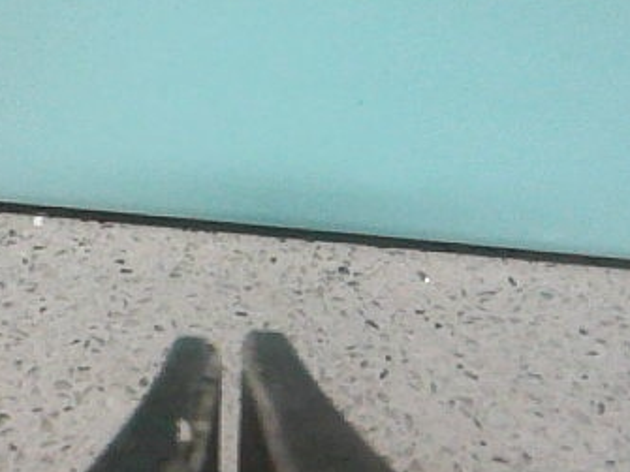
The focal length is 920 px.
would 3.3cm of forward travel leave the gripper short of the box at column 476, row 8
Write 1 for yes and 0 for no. 1
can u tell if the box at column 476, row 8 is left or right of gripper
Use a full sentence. In the photo, the box at column 476, row 8 is found to the right of the gripper.
